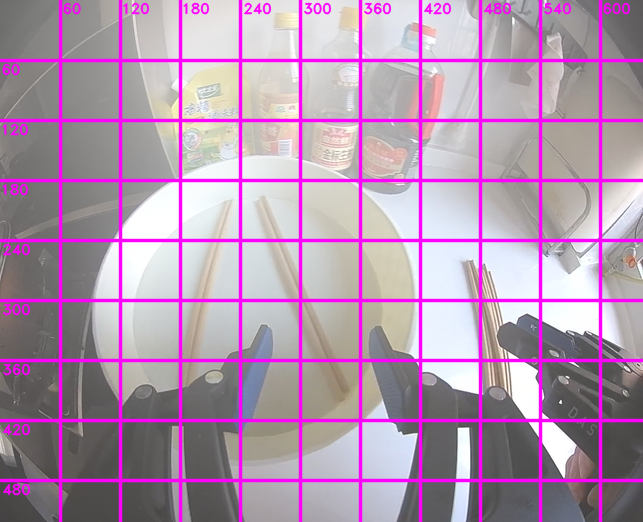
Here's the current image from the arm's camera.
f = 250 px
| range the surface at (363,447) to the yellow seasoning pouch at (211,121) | 448 mm |
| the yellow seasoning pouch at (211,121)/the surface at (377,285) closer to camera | The surface at (377,285) |
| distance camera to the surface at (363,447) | 183 mm |
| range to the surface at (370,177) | 338 mm |
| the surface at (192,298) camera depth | 220 mm |
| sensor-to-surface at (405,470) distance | 170 mm |
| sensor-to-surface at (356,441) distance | 186 mm |
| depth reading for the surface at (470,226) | 344 mm |
